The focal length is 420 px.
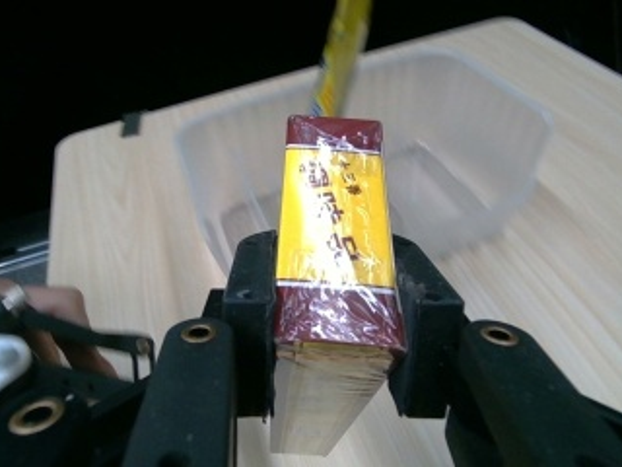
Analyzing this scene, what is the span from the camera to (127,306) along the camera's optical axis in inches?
12.42

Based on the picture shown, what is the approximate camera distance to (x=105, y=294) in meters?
0.32

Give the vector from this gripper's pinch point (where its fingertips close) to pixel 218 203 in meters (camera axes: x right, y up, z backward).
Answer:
(-0.083, 0.035, -0.256)

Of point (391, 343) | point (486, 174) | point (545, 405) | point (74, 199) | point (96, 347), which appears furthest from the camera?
point (74, 199)

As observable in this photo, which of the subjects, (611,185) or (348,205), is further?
(611,185)

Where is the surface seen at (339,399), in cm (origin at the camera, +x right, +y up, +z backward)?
(0.6, -3.8, -9.8)

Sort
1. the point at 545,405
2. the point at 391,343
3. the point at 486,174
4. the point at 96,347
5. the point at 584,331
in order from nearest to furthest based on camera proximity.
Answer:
the point at 545,405 → the point at 391,343 → the point at 96,347 → the point at 584,331 → the point at 486,174

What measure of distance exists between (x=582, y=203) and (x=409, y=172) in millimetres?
139

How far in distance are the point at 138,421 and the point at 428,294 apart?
5.2cm

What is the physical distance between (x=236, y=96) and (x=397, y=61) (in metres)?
0.22

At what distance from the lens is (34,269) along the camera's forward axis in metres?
1.16

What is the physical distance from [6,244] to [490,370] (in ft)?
4.46

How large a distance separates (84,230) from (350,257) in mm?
358

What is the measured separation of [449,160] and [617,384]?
0.21 meters

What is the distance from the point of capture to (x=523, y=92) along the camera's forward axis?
46.6 centimetres

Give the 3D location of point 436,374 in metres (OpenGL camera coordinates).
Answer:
(0.023, -0.026, -0.079)

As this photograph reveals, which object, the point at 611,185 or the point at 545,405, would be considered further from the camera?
the point at 611,185

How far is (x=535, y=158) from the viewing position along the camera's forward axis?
30.3 cm

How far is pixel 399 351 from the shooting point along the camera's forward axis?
7.8 centimetres

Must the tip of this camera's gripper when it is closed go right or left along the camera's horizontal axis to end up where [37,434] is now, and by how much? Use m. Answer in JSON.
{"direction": "left", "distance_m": 0.035}

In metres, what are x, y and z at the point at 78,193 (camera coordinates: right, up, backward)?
(-0.233, 0.040, -0.406)

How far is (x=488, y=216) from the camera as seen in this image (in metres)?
0.30

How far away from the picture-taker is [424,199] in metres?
0.37

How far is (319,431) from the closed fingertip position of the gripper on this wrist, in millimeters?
58

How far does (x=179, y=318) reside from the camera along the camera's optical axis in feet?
1.01

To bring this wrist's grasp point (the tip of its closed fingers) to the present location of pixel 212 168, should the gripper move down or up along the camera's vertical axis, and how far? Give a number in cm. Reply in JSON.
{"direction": "up", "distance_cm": 6.2}
